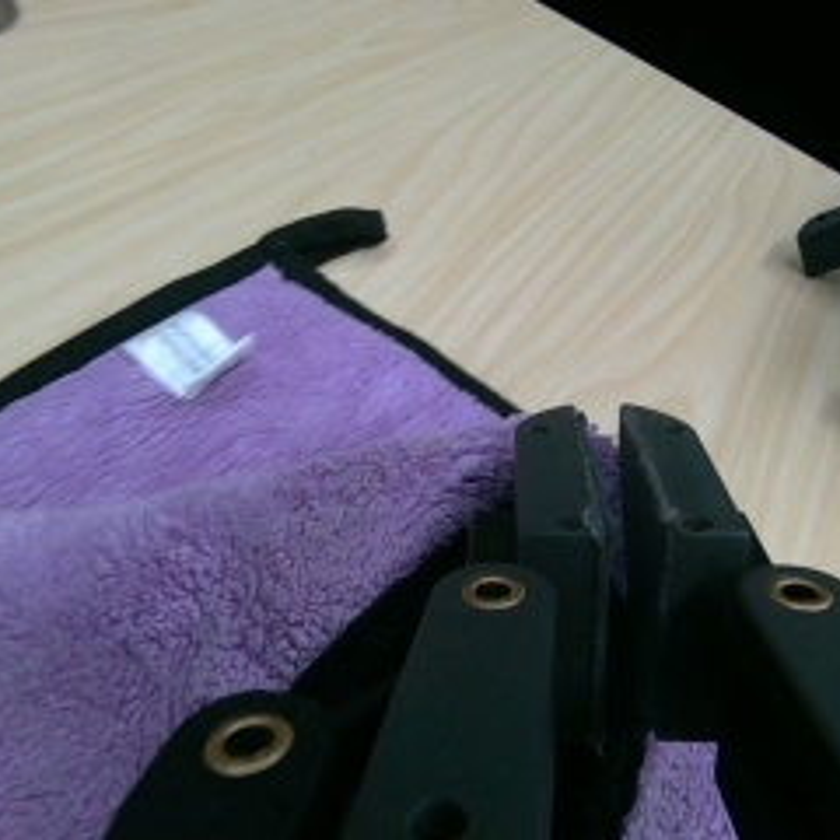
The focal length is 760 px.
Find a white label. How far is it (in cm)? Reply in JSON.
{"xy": [190, 351], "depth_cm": 18.6}
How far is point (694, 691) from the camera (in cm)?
8.2
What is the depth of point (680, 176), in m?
0.328
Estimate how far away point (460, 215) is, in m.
0.264
